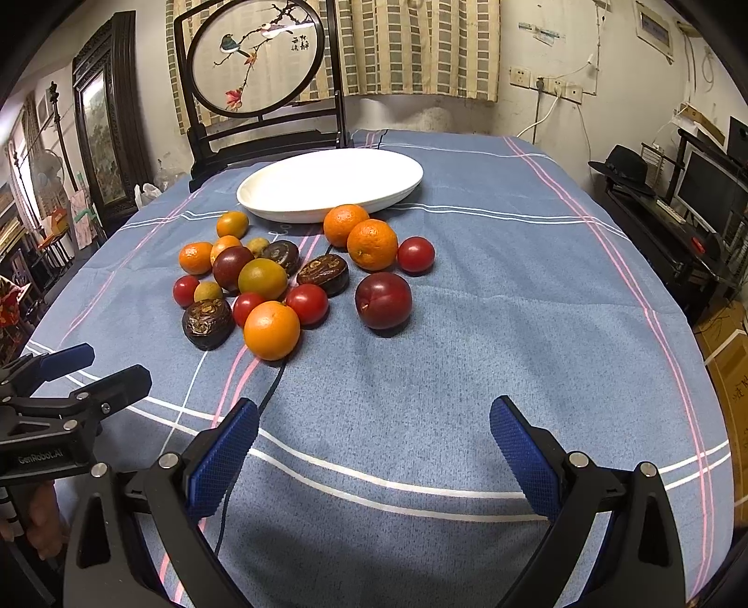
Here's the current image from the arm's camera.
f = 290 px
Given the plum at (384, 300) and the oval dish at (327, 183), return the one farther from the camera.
oval dish

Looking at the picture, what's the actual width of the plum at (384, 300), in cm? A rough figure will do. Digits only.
4

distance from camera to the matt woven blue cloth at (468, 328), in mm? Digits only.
197

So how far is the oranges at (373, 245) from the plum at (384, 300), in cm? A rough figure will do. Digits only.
6

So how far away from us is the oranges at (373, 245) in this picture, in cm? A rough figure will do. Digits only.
22

